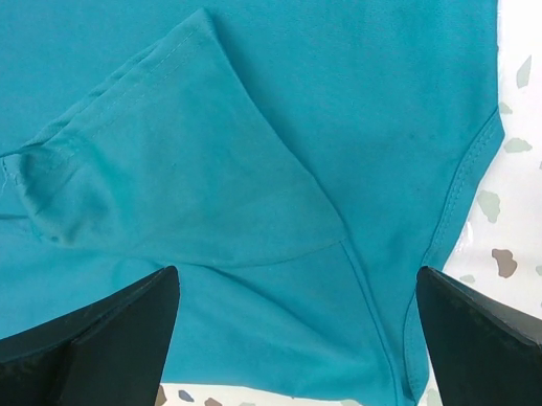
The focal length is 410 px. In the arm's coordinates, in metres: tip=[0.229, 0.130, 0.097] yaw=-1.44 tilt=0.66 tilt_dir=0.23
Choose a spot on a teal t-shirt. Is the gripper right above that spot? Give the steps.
Teal t-shirt: at (288, 143)
Going straight down, the gripper lands at: (310, 226)
Offset right in the image ≈ -0.012 m
Offset up in the image ≈ 0.045 m
Image right, in the arm's axes = (cos(yaw), sin(yaw)) = (cos(-1.44), sin(-1.44)) = (0.130, -0.991)
Image up, in the arm's axes = (-sin(yaw), cos(yaw)) = (0.991, 0.130)
Move = offset right · image right + offset up · image up = -0.012 · (0.130, -0.991) + 0.045 · (0.991, 0.130) = (0.043, 0.018) m
Goal = tip + move = (0.229, 0.130) + (0.043, 0.018) = (0.272, 0.148) m
Distance to move = √(0.043² + 0.018²) = 0.047 m
Lined up (within 0.02 m)? 0.047 ≥ 0.02, so no
